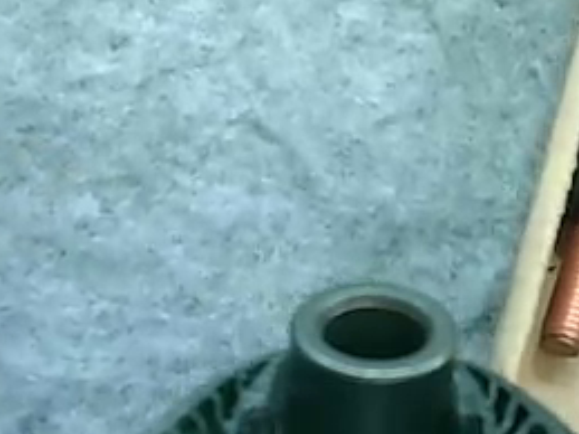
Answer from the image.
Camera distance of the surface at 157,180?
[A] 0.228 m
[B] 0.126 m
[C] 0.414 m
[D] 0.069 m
A
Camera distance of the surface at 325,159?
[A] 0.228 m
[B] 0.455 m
A
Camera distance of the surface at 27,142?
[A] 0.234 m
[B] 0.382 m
A
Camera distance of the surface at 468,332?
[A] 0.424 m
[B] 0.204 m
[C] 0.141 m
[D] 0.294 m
B
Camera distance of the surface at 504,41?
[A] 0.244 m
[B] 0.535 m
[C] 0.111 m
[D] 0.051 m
A
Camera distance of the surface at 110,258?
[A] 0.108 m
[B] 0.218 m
B
